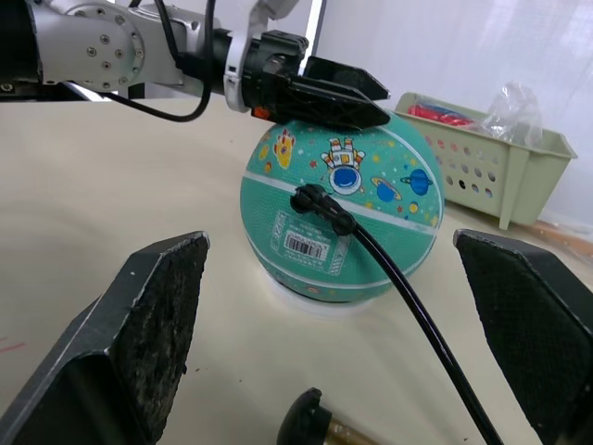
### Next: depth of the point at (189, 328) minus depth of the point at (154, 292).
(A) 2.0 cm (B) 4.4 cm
(A)

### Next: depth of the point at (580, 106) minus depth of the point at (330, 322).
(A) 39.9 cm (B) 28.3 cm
(B)

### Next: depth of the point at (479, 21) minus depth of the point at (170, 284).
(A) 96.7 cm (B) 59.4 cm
(B)

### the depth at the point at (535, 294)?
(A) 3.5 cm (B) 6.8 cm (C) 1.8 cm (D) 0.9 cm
(B)

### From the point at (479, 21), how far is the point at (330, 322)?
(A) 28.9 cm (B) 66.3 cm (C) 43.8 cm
(B)

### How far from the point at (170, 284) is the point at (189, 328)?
1.8 cm

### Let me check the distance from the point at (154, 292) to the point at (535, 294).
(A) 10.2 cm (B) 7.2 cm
(B)

